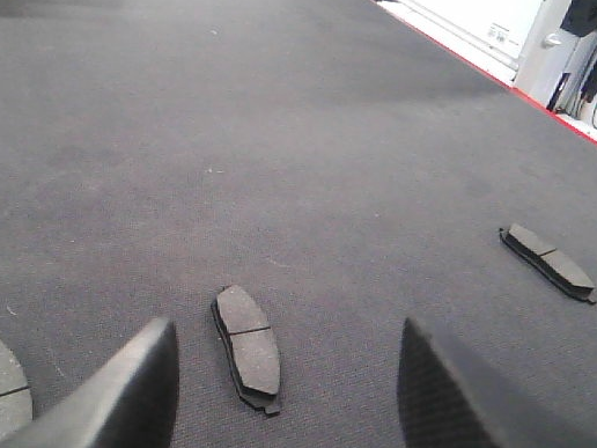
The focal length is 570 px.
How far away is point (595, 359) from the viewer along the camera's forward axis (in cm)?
49.1

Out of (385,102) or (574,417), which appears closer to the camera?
(574,417)

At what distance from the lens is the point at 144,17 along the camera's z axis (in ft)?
2.993

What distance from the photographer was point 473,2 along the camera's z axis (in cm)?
109.7

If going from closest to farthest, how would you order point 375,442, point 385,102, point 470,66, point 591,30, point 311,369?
point 375,442 → point 311,369 → point 385,102 → point 470,66 → point 591,30

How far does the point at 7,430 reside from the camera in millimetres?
322

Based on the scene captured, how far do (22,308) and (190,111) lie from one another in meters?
0.353

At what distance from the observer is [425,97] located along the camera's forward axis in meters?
0.889

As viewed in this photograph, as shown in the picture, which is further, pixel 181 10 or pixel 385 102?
pixel 181 10

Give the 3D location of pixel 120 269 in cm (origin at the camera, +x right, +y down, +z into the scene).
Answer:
(-14.2, 3.6, 45.3)

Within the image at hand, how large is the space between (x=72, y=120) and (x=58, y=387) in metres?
0.345

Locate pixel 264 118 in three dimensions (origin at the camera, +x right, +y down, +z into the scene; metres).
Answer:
(-0.044, -0.133, 0.718)

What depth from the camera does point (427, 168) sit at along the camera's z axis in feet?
2.296

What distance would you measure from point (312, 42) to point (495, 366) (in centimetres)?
69.8

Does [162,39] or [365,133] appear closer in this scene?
[365,133]

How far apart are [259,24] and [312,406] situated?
78.0cm

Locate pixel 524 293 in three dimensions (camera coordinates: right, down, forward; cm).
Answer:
(21.2, 6.5, 54.1)

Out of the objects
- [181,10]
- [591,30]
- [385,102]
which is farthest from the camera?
[591,30]

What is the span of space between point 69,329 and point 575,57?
60.99 inches

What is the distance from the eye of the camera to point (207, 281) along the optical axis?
1.520 ft

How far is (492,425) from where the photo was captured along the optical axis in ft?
0.268

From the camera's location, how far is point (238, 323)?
1.375 ft

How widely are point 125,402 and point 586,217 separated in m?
0.697
